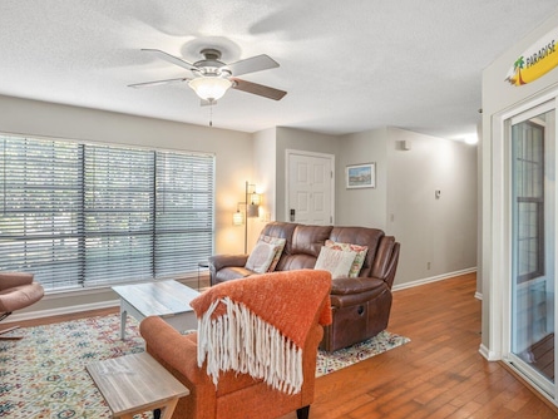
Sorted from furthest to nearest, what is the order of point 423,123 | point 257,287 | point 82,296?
point 423,123, point 82,296, point 257,287

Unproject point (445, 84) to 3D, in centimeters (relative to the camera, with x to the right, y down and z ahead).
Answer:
(162, -122, 359)

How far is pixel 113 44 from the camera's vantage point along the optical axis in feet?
8.29

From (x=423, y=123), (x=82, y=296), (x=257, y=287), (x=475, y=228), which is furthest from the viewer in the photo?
(x=475, y=228)

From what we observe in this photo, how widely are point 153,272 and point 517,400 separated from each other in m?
4.11

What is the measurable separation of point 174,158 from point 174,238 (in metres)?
1.17

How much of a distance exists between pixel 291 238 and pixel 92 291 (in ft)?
8.47

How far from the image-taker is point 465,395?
2.58m

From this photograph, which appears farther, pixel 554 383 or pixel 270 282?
pixel 554 383

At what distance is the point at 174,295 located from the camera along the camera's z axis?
3.22 meters

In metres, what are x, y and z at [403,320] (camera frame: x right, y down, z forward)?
(1.41, 1.27, 4.18)

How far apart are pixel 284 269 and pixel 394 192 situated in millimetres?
2291

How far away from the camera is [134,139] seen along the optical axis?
4599 mm

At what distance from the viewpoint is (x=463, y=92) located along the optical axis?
3.83 metres

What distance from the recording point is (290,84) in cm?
351

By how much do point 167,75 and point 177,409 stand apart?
108 inches

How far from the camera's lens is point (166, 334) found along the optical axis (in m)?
1.84

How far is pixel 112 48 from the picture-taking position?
2588 mm

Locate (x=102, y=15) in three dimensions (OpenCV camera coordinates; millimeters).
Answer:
(-1115, -1216, 2136)

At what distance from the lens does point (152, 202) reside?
482 centimetres

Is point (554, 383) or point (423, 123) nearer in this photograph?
point (554, 383)

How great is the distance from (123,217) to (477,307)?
4719 millimetres
